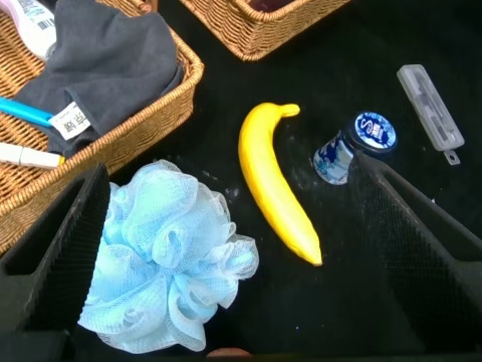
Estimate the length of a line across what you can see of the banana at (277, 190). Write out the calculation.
Real size ≈ 15.5 cm
Edge pixels: (264, 104), (286, 246)
Size in pixels = √((286 - 264)² + (246 - 104)²) = 144 px
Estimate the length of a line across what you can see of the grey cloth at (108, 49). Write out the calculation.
Real size ≈ 16.0 cm
Edge pixels: (26, 103), (159, 17)
Size in pixels = √((159 - 26)² + (103 - 17)²) = 158 px
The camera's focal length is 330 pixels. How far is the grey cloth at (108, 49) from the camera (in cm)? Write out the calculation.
Distance from the camera = focal length × real size / size in pixels = 330 × 16.0 / 158 = 33.4 cm
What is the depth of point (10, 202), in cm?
23.7
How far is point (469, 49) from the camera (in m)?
0.493
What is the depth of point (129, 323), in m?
0.201
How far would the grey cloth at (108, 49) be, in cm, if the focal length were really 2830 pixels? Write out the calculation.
Distance from the camera = focal length × real size / size in pixels = 2830 × 16.0 / 158 = 286.6 cm
